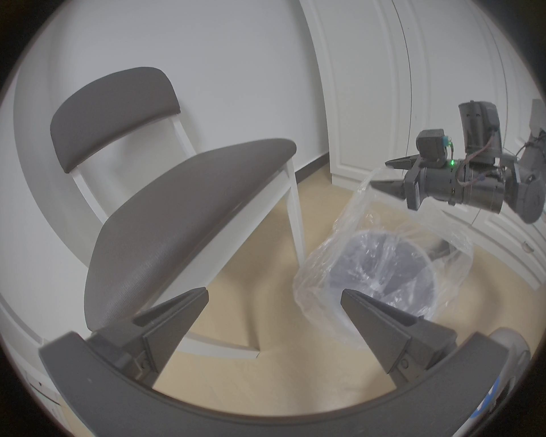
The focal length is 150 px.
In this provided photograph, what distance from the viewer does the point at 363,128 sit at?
52.8 centimetres

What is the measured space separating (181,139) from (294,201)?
422 millimetres

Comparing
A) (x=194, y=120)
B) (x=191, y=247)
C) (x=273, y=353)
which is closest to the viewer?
(x=191, y=247)

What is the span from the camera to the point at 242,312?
1.483 feet

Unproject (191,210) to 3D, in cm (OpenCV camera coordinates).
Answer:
(-7.9, -0.8, 13.2)

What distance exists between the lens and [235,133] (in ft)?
1.951

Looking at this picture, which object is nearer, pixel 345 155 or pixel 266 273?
pixel 266 273

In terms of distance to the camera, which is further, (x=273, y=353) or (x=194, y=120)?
(x=194, y=120)

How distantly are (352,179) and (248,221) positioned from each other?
30.25 inches

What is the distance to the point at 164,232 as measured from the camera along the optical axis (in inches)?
4.54

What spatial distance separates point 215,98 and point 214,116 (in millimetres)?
77

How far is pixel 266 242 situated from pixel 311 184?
52.3 centimetres

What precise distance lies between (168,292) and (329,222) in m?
0.667

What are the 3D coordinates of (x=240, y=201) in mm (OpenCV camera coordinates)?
(-36, -19, 162)

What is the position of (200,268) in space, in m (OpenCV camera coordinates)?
(-0.083, 0.058, 0.155)

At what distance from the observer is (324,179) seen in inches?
38.16

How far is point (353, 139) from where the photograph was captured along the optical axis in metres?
0.600

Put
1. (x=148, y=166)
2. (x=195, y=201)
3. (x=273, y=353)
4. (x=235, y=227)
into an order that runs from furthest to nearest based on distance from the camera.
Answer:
(x=148, y=166) > (x=273, y=353) > (x=235, y=227) > (x=195, y=201)

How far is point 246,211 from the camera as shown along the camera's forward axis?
0.208 m

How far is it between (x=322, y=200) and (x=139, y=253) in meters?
0.820

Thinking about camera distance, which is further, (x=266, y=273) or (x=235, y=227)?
(x=266, y=273)

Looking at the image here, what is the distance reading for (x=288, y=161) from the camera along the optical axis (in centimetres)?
27.8

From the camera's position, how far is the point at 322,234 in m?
0.630
